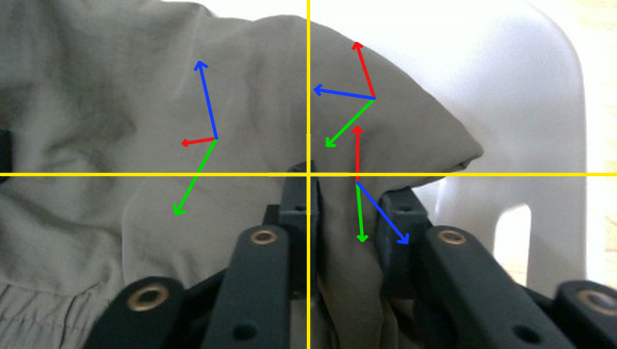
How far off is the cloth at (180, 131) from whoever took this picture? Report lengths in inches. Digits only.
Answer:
5.8
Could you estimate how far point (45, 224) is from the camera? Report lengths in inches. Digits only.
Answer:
4.5
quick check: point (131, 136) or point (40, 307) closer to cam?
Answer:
point (40, 307)
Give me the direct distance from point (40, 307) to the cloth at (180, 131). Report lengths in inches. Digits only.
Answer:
3.3
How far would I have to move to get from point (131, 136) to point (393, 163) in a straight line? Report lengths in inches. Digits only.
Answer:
4.8
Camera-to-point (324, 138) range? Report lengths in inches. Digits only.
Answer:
3.7
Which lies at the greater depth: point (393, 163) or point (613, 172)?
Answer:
point (613, 172)
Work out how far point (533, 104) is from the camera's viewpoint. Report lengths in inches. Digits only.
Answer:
3.2
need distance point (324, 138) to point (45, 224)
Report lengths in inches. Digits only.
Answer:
4.2
